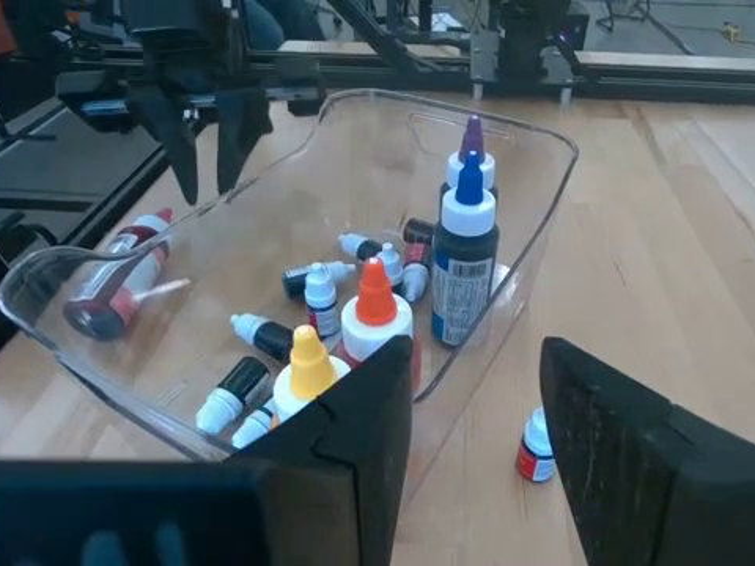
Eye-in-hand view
from the camera's view, the small bottle at x=535, y=458 is, relative to the white cap at x=220, y=409, on the right.
To avoid the tiny bottle at x=260, y=330, the gripper should sidestep right.
The vertical direction in the picture that takes the tiny bottle at x=260, y=330 to the small bottle at x=535, y=458 is down.
best vertical move in the frame to get away from the white cap at x=220, y=409: up
